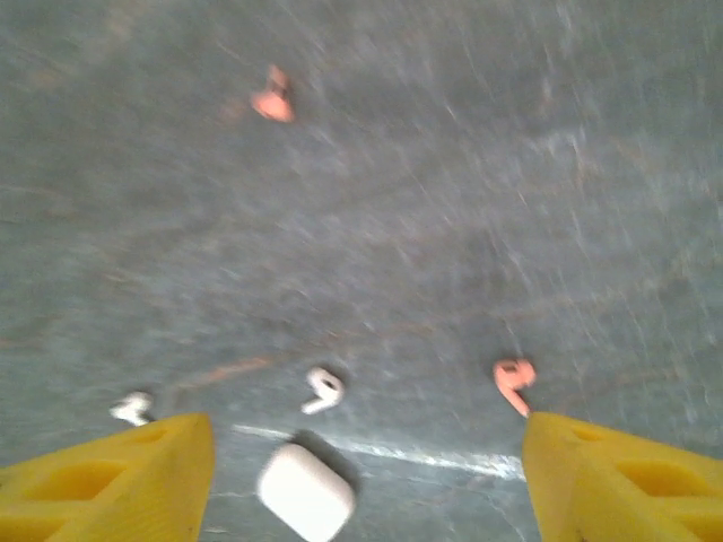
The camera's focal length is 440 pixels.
- viewer distance to point (598, 197): 9.5 in.
- depth of the pink earbuds located at (272, 104): 10.8 in.
- viewer distance to point (595, 200): 9.5 in.
